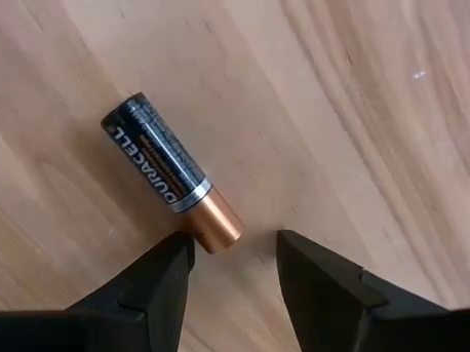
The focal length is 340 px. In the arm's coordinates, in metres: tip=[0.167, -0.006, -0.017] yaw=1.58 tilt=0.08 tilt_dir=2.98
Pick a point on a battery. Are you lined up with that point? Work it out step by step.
Battery: pixel (169, 180)
Where the gripper would land: (238, 240)
Error right in the image ≈ -0.020 m
Error up in the image ≈ 0.024 m
Image right, in the arm's axes = (cos(yaw), sin(yaw)) = (cos(1.58), sin(1.58)) = (-0.009, 1.000)
Image up, in the arm's axes = (-sin(yaw), cos(yaw)) = (-1.000, -0.009)
Move = error right × image right + error up × image up = -0.020 × (-0.009, 1.000) + 0.024 × (-1.000, -0.009) = (-0.024, -0.020) m
Target = tip + move = (0.167, -0.006) + (-0.024, -0.020) = (0.143, -0.026) m
Distance to move = √((-0.024)² + (-0.020)²) = 0.031 m
Lined up (within 0.02 m)? 0.031 ≥ 0.02, so no
